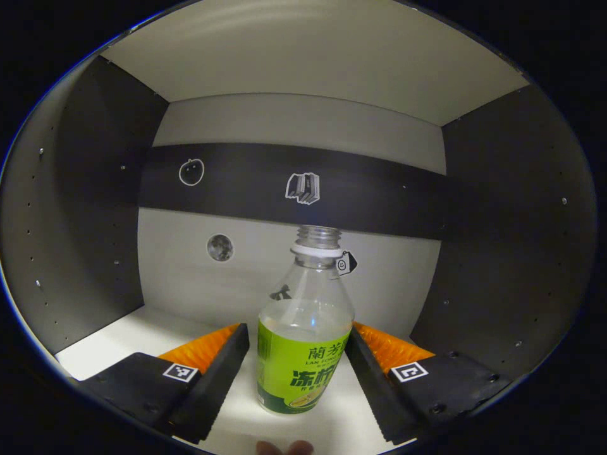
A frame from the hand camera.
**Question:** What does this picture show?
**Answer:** A gripper with orange-backed fingers is around a clear plastic bottle with a green label, inside a box-like space with stickers on its back wall.

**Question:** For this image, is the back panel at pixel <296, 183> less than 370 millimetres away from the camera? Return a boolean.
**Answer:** True

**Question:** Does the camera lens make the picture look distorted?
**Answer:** Yes, a fisheye effect

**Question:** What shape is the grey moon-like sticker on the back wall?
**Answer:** Round

